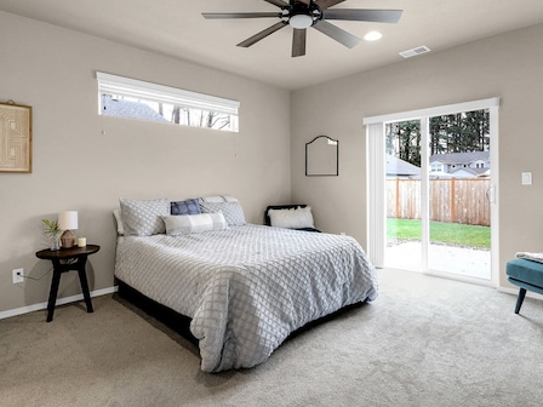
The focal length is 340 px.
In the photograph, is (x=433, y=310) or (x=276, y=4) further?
(x=433, y=310)

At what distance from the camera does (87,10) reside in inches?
118

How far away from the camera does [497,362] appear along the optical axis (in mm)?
2243

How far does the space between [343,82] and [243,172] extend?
1.97m

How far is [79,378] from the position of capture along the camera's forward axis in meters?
2.20

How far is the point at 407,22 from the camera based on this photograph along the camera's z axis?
3103 millimetres

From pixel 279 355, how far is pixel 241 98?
3.61 metres

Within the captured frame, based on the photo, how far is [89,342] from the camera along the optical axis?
8.75 ft

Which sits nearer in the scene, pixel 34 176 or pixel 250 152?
pixel 34 176

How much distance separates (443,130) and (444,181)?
0.61 m

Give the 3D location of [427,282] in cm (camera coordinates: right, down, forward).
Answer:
(180, 90, 392)

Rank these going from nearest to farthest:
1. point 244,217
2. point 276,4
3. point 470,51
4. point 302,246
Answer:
point 276,4 → point 302,246 → point 470,51 → point 244,217

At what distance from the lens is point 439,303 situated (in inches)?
130

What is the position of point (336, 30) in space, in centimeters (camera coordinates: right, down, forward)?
(53, -140, 268)

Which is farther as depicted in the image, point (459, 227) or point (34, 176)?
point (459, 227)

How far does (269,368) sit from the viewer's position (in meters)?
2.25

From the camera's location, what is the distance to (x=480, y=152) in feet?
12.2

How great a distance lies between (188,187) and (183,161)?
1.08 feet

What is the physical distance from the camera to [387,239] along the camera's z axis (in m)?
4.73

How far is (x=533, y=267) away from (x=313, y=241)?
71.4 inches

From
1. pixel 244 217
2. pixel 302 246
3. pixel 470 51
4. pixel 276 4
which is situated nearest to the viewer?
pixel 276 4

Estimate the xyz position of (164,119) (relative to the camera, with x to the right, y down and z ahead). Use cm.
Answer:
(-129, -103, 414)

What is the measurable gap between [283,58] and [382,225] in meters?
2.58
